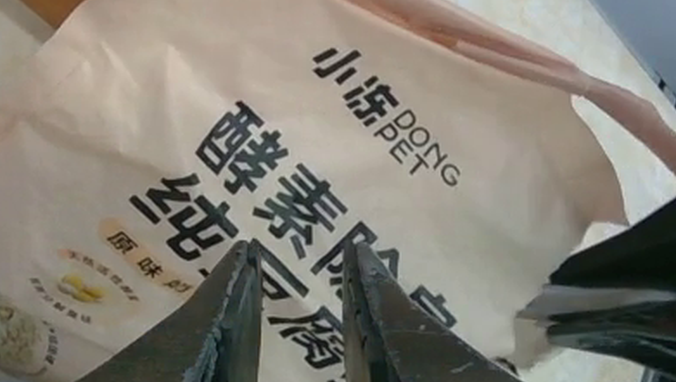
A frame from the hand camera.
By my estimate, the spot at pixel (242, 133) is 8.9 inches from the camera.
In this image, the depth of the spot at pixel (194, 230) is roughly 9.1 inches.
Depth-wise, the spot at pixel (614, 260) exceeds the spot at pixel (260, 159) by 1.6 inches.
In this image, the depth of the spot at pixel (384, 89) is roughly 9.4 inches.
The spot at pixel (293, 317) sits 9.6 inches from the camera.
The spot at pixel (635, 28) is at a depth of 30.2 inches.
